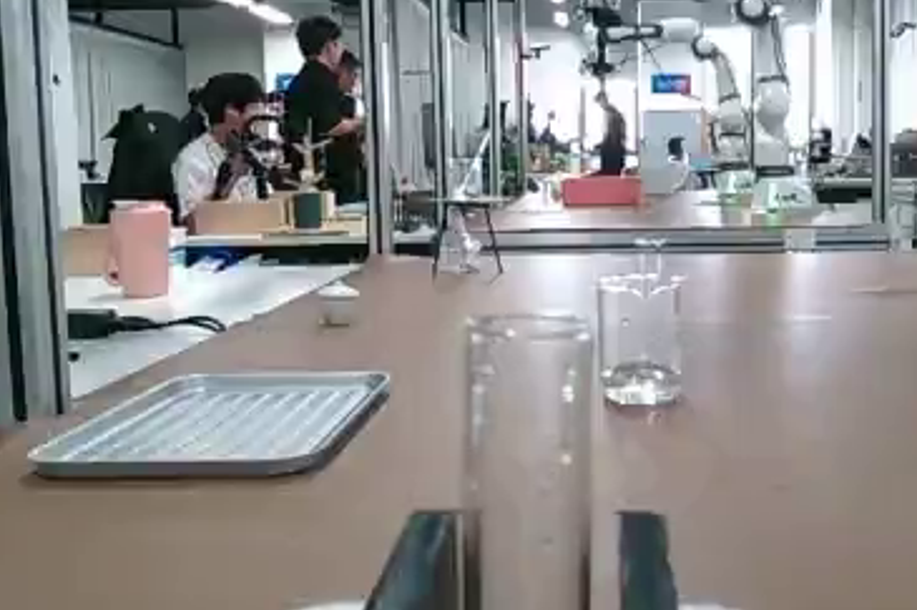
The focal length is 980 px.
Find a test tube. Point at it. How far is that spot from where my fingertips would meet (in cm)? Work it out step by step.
Where the fingertips would meet: pixel (543, 563), depth ≈ 15.6 cm
Test tube: pixel (528, 563), depth ≈ 13.3 cm
Forward = object depth - fingertip depth = 13.3 - 15.6 = -2.3 cm
Right of the fingertips ≈ -0.1 cm
Down from the fingertips ≈ -0.7 cm
Distance = √(forward² + right² + down²) = √((-2.3)² + (-0.1)² + (-0.7)²) = 2.4 cm
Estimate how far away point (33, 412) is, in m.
0.750
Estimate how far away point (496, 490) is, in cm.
13.4
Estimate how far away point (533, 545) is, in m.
0.133
